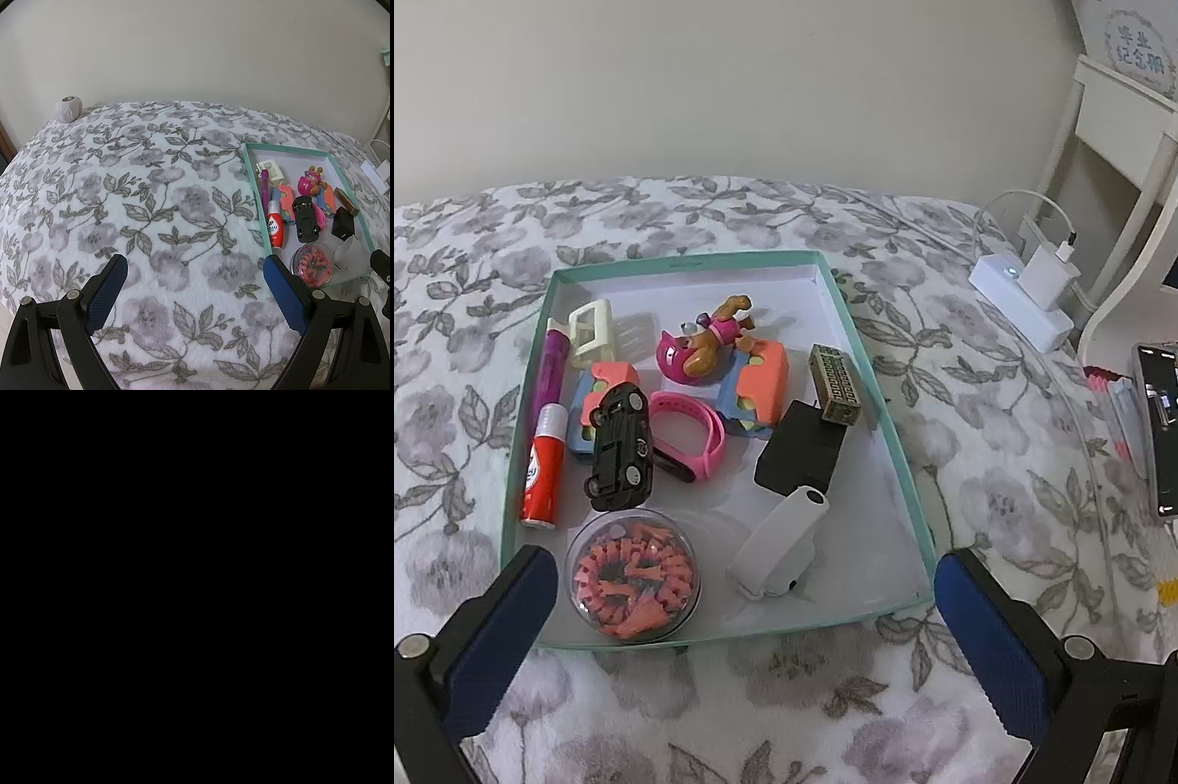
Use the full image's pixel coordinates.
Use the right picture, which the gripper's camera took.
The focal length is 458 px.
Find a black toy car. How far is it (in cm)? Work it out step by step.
Location: (621, 449)
Edge pixels: (593, 444), (652, 451)
Size in pixels = √((652 - 593)² + (451 - 444)²) = 59 px
True size ≈ 3.4 cm
Depth = focal length × true size / size in pixels = 458 × 3.4 / 59 = 26.4 cm
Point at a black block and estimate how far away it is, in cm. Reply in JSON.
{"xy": [802, 456], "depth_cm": 25.8}
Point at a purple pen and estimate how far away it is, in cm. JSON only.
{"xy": [554, 359], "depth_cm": 28.9}
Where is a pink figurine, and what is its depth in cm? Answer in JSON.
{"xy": [702, 344], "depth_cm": 29.8}
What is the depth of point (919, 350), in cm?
35.7
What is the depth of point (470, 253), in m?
0.423
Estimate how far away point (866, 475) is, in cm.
28.2
